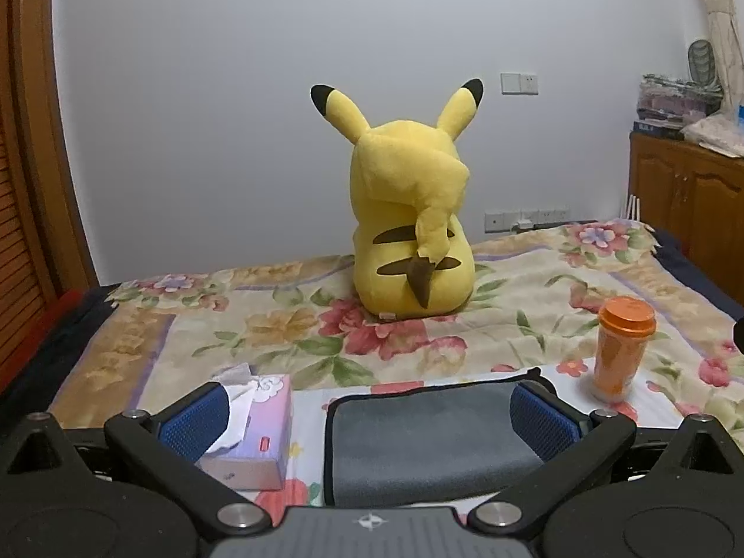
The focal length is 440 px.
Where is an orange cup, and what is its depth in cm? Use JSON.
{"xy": [627, 319], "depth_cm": 47.4}
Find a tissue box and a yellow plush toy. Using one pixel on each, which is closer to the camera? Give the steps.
Tissue box: at (252, 465), depth ~ 42.6 cm
Yellow plush toy: at (409, 176), depth ~ 71.0 cm
Compare the depths: 42.6 < 71.0
Closer: tissue box
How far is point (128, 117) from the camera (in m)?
1.503
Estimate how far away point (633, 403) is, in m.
0.517
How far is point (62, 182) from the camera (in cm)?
146.1
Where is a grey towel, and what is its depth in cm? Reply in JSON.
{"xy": [432, 444], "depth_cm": 48.6}
